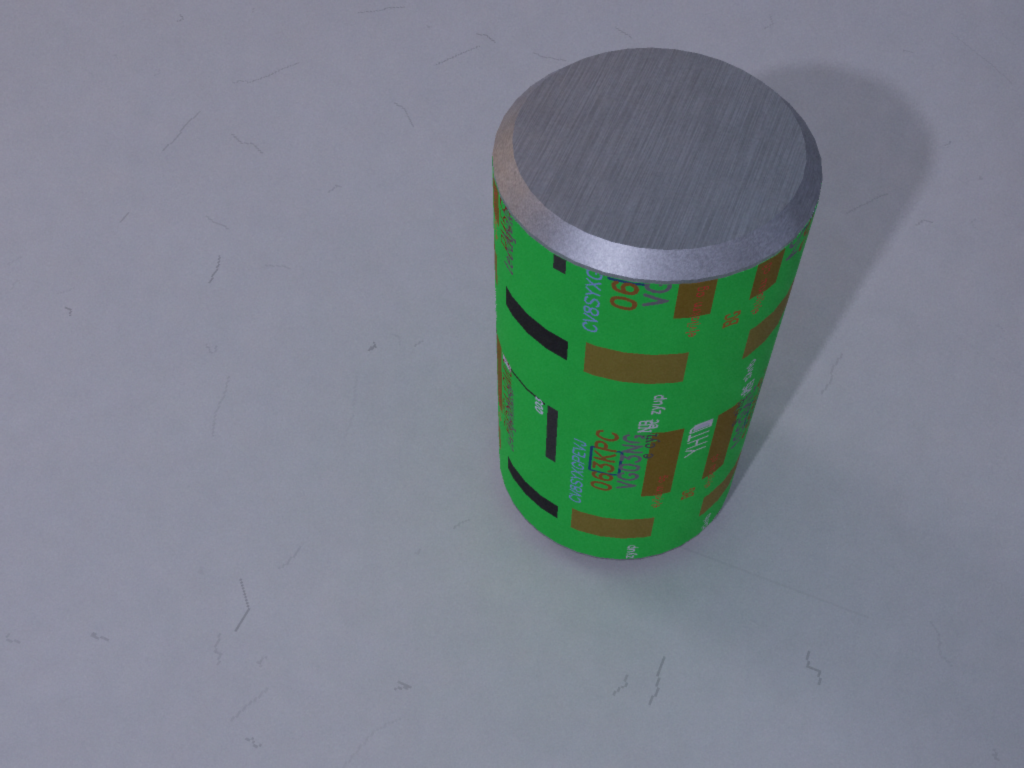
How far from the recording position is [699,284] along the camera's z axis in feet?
0.679

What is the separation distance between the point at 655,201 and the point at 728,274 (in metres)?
0.020

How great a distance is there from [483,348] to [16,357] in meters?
0.144

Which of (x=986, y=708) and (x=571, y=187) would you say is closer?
(x=571, y=187)

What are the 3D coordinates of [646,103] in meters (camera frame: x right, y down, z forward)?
(0.027, -0.057, 0.228)

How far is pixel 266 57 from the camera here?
426mm

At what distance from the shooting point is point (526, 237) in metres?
0.215

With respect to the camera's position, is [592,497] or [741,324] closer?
[741,324]

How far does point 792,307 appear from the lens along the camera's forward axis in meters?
0.354

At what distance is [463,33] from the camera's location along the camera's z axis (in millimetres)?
434

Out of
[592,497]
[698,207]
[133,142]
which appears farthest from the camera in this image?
[133,142]

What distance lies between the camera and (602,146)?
22.1 centimetres

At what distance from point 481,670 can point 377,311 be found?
0.123m

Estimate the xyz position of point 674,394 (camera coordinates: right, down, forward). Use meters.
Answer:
(0.034, 0.002, 0.236)

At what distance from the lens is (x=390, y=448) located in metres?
0.324

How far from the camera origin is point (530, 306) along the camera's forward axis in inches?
9.06

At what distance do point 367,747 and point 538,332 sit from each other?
11.5 cm

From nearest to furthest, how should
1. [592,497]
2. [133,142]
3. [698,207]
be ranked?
1. [698,207]
2. [592,497]
3. [133,142]

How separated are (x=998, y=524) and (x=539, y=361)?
5.96 inches

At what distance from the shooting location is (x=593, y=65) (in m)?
0.235

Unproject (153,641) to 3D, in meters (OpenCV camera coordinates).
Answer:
(-0.093, 0.067, 0.290)

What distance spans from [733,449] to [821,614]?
5.5cm
